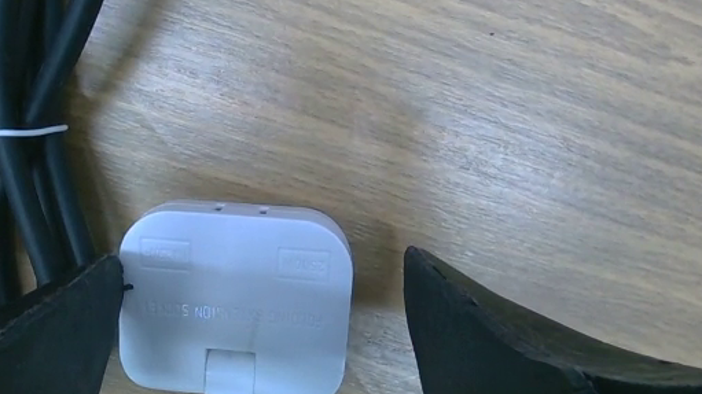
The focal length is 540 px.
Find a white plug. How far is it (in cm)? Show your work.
Location: (236, 316)
Endpoints: (121, 314), (348, 327)
Apparent size = √((348 − 121)² + (327 − 314)²) = 227 px
True size ≈ 6.2 cm
Depth = focal length × true size ÷ apparent size = 540 × 6.2 ÷ 227 = 14.7 cm
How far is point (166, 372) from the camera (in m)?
0.152
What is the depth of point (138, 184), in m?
0.161
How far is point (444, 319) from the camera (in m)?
0.113
